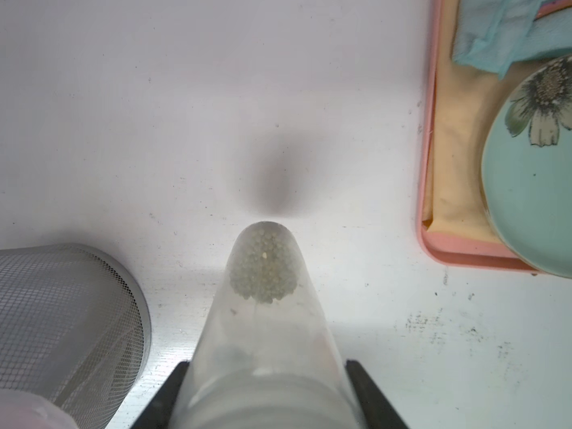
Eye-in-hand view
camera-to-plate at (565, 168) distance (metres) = 0.29
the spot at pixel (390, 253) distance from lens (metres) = 0.30
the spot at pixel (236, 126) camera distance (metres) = 0.30
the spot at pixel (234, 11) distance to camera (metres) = 0.30
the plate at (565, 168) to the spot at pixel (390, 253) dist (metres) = 0.18
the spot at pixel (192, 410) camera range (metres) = 0.06
